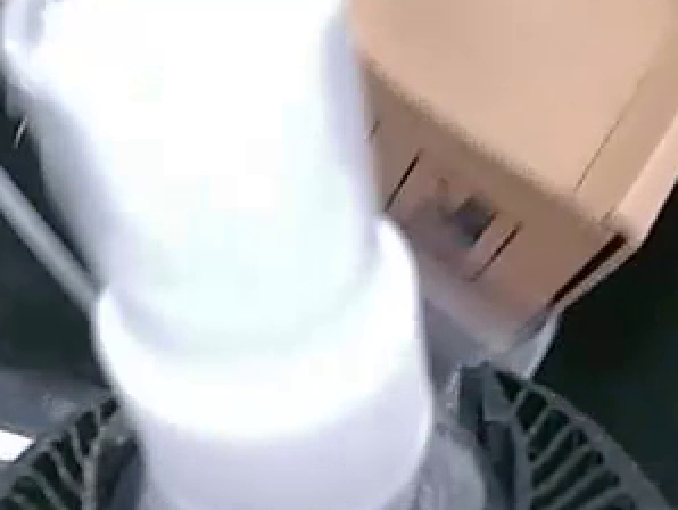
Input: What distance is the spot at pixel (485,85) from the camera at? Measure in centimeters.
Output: 25.1 cm
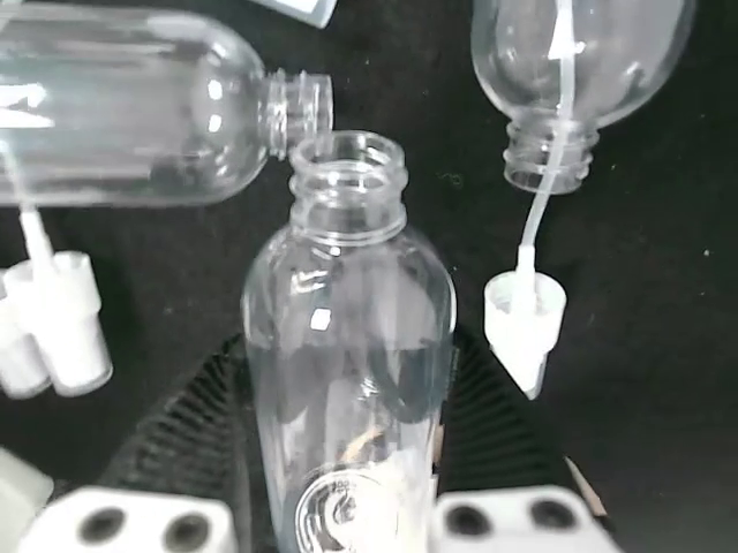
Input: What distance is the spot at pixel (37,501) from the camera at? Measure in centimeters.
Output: 21.6 cm
